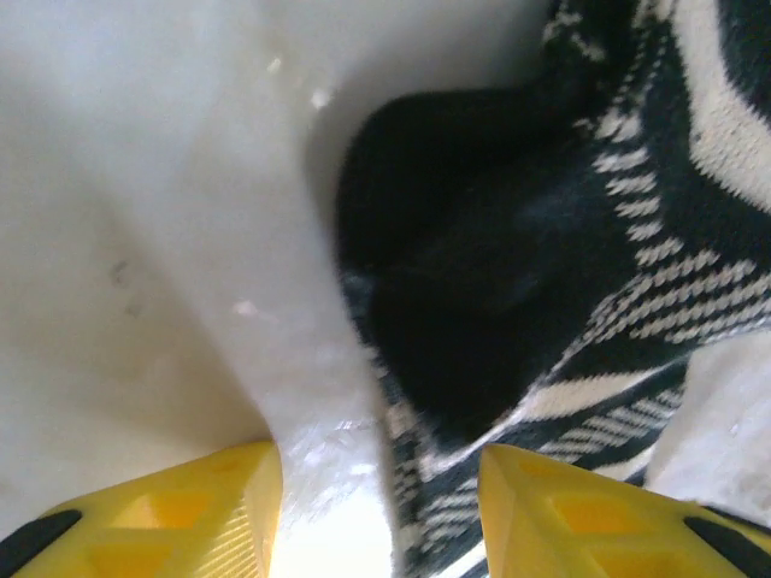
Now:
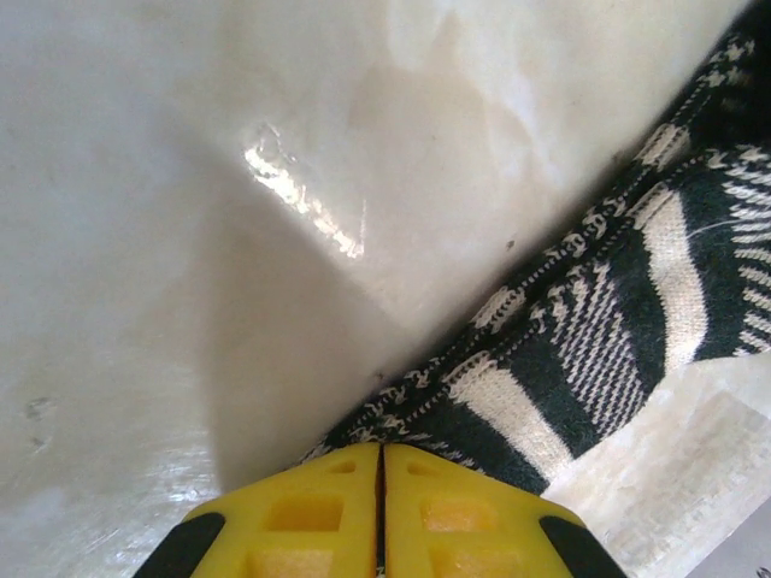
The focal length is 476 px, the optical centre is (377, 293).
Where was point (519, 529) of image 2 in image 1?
on the gripper
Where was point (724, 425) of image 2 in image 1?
out of view
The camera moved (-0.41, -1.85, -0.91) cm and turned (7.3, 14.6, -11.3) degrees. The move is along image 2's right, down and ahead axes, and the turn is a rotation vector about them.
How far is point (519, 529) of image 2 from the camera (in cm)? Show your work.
Same point in image 1: it moves with the camera, so can't triangulate
Depth ≈ 6.1 cm
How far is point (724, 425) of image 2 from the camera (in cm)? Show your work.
Same point in image 1: out of view, so can't triangulate
Depth ≈ 25.4 cm
